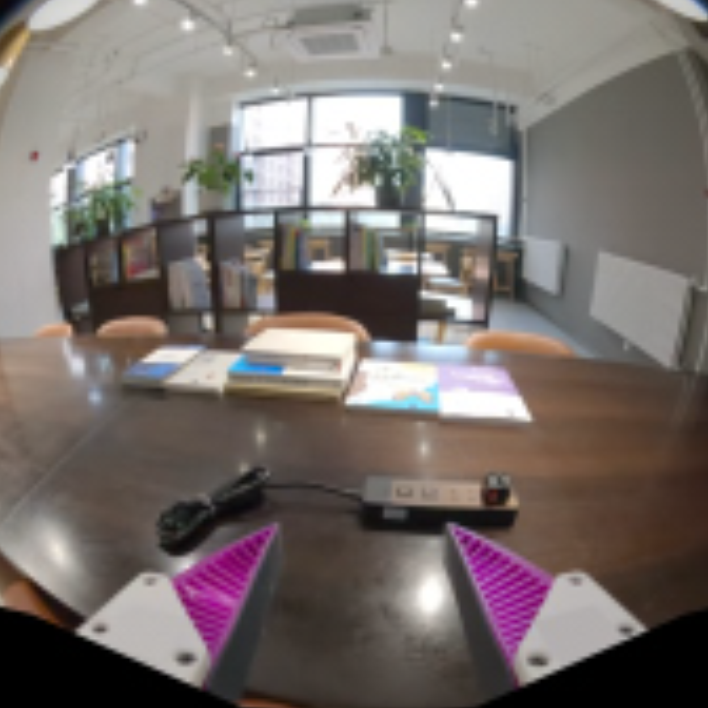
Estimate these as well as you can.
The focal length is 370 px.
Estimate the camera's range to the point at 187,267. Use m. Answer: Maybe 2.12 m.
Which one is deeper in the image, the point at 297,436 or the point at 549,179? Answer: Farther: the point at 549,179
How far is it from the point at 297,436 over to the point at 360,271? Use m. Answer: Around 1.36 m.
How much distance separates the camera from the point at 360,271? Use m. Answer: I'd estimate 1.87 m.
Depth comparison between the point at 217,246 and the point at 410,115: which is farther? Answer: It would be the point at 410,115.
